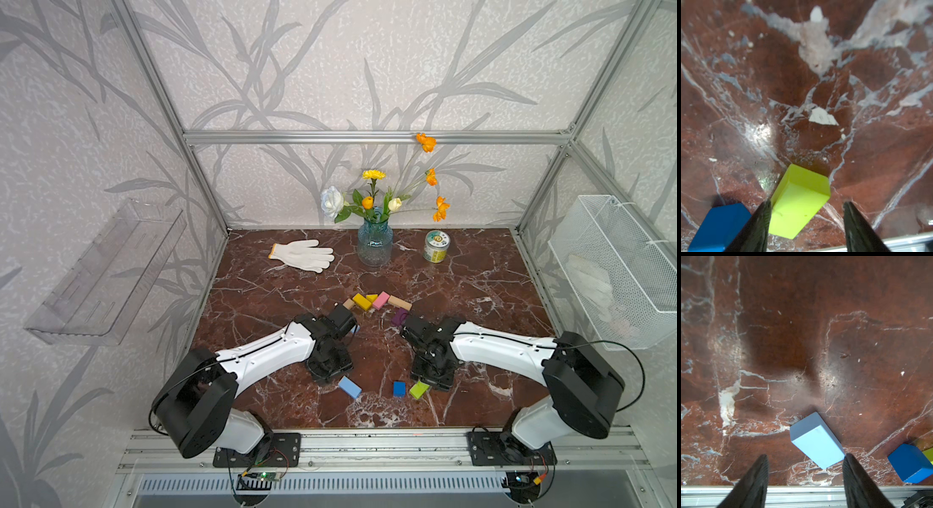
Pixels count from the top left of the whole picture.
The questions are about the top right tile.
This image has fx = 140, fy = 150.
Operator: How far away is the lime brick at (800, 201) from the hand's fingertips? Reply in plain English.
Robot: From the fingertips, the distance to the lime brick at (800, 201) comes to 8 mm.
